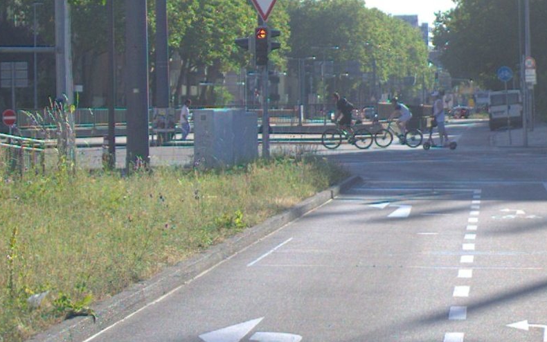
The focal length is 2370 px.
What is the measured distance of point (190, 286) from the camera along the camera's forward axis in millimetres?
18707

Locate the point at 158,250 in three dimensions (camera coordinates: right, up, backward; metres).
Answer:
(-1.02, -0.70, -21.03)

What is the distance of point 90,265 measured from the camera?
19.2 meters

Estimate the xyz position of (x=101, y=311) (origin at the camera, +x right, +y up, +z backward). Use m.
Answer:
(-1.12, -0.90, -15.46)

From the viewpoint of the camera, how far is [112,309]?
1592cm

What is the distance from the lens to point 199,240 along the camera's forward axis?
2293 cm

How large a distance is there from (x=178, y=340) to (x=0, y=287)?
204cm

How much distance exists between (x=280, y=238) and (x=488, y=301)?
8.00 meters

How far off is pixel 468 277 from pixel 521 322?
3.98 meters

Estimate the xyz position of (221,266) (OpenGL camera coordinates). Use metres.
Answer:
(-0.45, -0.84, -20.89)

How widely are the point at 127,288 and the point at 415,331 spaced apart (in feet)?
8.42

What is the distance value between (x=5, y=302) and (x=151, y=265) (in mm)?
3604

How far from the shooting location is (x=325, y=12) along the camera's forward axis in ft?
167

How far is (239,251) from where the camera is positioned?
2232 centimetres

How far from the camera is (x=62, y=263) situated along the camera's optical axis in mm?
18888

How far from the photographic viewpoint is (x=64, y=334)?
47.1ft

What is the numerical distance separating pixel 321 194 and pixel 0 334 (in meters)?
21.1

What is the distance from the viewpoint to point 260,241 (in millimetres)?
23956
